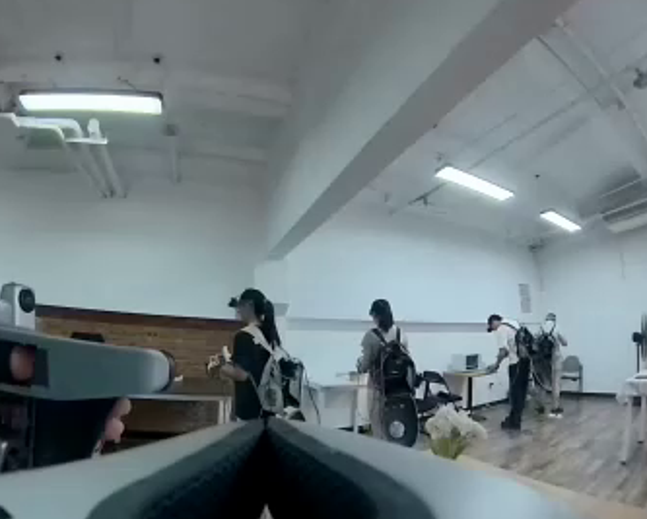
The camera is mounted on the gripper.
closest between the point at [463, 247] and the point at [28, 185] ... point at [28, 185]
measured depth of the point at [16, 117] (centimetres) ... 143
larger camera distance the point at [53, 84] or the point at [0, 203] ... point at [0, 203]
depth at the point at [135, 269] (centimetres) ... 277
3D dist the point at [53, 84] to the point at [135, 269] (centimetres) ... 205
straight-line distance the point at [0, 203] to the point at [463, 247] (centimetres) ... 668
